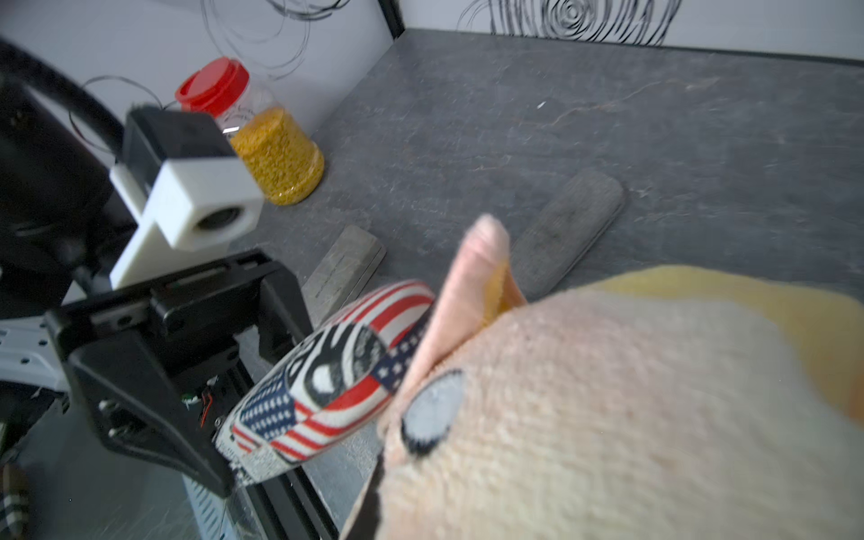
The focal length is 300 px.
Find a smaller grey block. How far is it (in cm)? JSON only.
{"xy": [583, 209], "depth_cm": 33.1}
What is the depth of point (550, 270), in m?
0.323
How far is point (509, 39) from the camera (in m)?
0.565
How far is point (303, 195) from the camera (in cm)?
56.8
